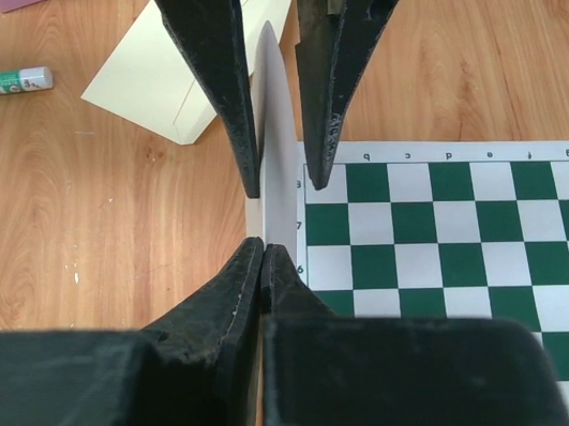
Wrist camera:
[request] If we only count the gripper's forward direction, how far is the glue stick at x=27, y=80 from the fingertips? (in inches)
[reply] 10.4 in
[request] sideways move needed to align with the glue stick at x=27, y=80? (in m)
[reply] Left: 0.228 m
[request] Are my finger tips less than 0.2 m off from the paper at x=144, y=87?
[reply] No
